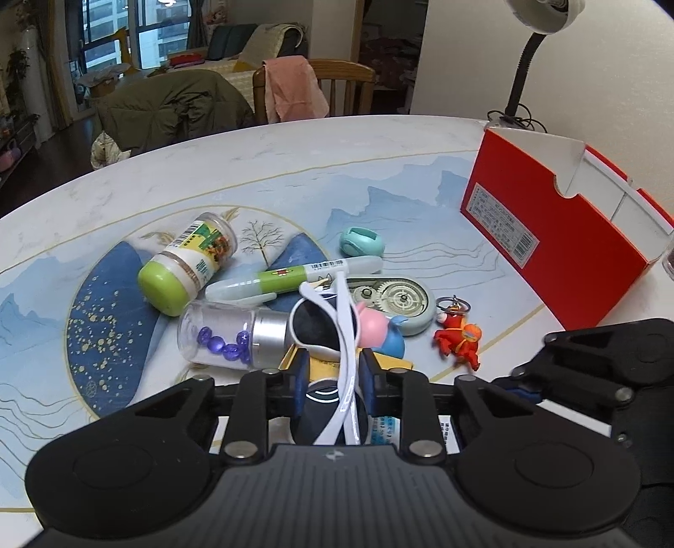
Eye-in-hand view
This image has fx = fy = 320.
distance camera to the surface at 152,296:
20.0 cm
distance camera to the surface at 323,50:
162.0 cm
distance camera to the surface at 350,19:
150.5 cm
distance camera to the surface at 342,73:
94.8 cm
